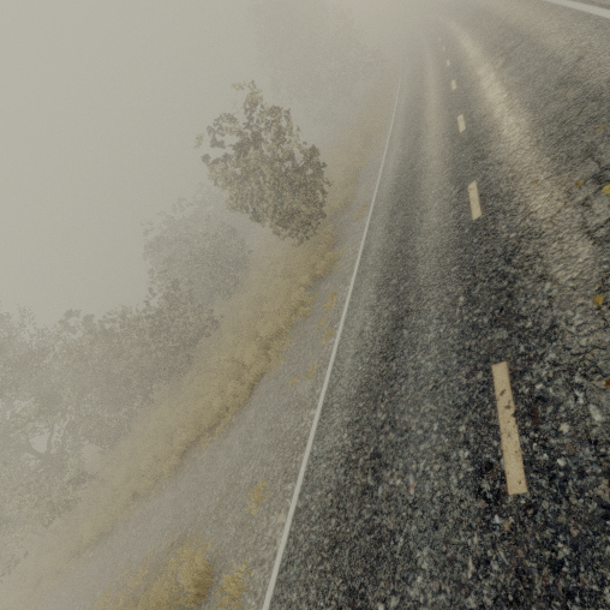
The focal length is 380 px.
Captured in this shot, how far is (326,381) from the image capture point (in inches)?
304

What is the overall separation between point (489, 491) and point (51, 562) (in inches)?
789

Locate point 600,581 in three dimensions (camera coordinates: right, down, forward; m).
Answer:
(2.02, 1.89, 2.55)

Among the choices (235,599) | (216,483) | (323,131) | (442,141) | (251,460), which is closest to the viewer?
(235,599)

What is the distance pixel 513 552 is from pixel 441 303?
3686 millimetres

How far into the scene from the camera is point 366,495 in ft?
15.7

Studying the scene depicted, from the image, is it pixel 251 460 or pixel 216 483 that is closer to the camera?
pixel 251 460

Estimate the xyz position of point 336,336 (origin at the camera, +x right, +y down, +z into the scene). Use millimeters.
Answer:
(729, 721, 8659)

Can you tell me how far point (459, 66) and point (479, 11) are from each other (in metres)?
8.78

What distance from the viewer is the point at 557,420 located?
3.46m

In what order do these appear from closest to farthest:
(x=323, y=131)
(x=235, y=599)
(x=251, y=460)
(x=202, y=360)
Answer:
1. (x=235, y=599)
2. (x=251, y=460)
3. (x=202, y=360)
4. (x=323, y=131)

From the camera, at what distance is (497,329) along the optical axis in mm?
4756

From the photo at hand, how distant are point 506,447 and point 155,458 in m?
13.8

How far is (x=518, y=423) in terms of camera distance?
12.3 ft

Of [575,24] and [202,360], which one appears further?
[202,360]

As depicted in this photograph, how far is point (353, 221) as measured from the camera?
14374 millimetres

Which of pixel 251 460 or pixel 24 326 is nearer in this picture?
pixel 251 460

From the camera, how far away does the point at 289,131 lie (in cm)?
1273

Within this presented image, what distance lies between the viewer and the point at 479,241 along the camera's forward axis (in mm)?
6330

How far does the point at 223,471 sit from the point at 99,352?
41.9ft

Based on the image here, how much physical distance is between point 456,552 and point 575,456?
53.2 inches

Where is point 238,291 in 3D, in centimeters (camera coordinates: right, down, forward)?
(-397, -82, 2322)

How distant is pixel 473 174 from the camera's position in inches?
321
